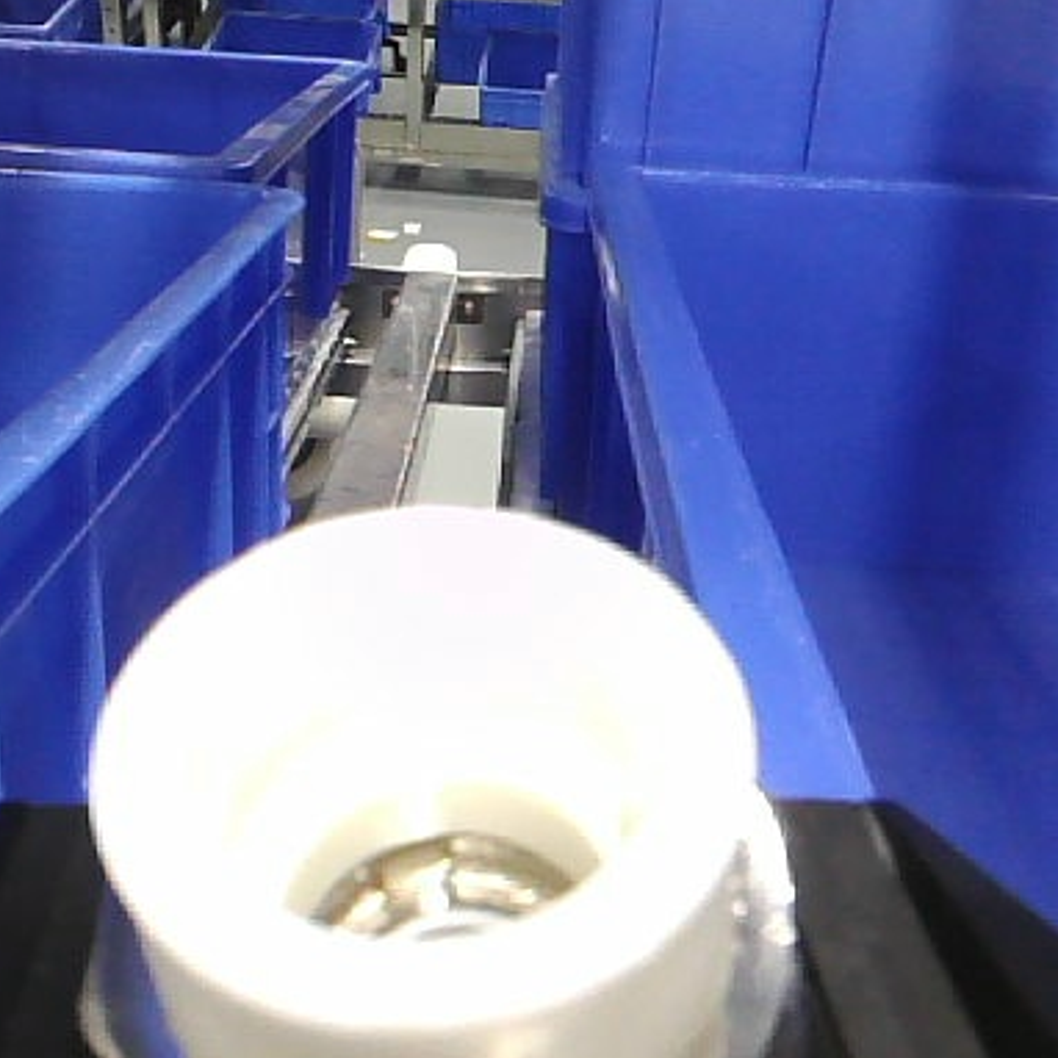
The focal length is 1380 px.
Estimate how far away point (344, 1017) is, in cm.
7.6
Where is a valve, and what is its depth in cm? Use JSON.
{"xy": [430, 818], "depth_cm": 10.2}
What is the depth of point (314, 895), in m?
0.096
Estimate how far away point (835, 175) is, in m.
0.545
